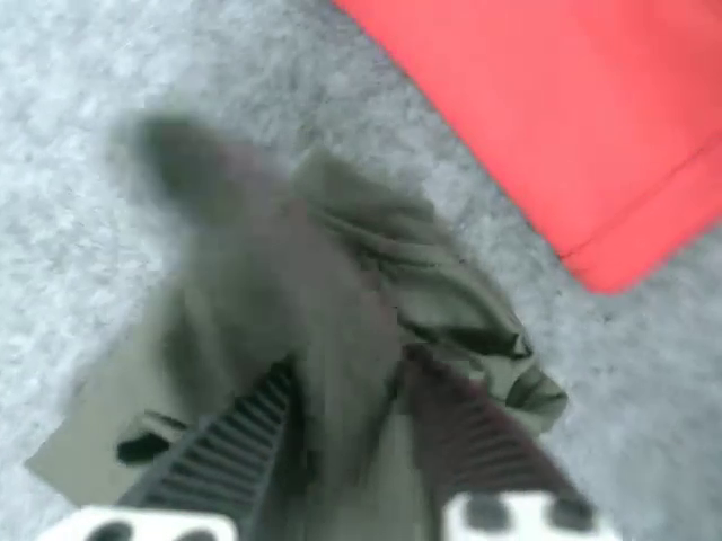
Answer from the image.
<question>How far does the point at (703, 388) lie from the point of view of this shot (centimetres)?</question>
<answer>19.4 cm</answer>
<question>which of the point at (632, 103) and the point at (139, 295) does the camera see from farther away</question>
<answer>the point at (139, 295)</answer>
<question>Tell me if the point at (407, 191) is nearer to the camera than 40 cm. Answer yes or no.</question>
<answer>yes</answer>
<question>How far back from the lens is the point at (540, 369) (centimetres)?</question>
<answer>19.1 cm</answer>
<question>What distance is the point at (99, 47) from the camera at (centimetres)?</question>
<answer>20.9 cm</answer>
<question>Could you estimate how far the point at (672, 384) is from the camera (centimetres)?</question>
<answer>19.4 cm</answer>
